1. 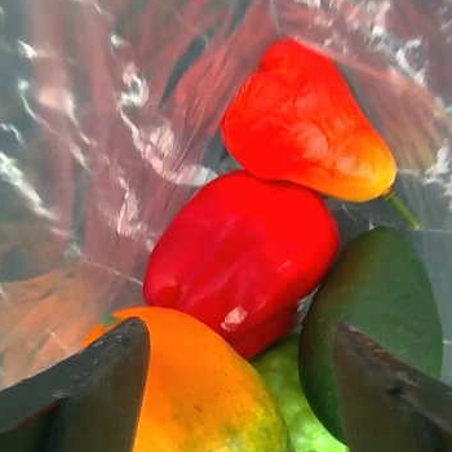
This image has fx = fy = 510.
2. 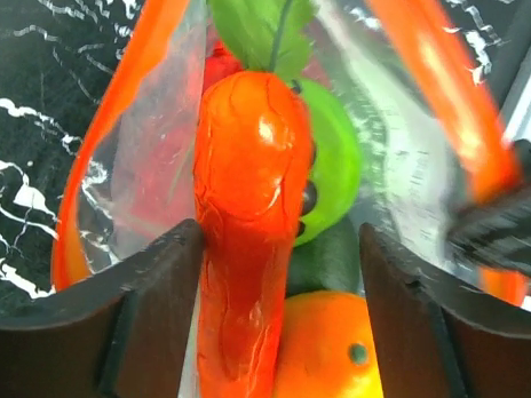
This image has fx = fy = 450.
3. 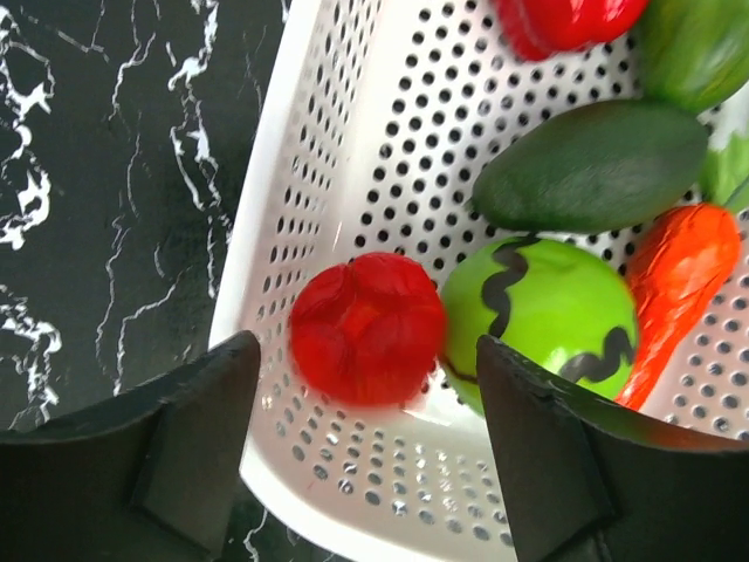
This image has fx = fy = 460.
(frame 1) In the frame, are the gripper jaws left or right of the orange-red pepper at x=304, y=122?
Left.
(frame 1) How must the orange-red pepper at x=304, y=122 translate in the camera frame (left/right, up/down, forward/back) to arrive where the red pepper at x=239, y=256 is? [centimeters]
Left by 3cm; down by 6cm; forward by 0cm.
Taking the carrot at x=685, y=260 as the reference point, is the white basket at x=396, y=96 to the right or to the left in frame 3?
Left.
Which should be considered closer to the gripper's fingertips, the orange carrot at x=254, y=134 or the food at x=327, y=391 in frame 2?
The orange carrot.
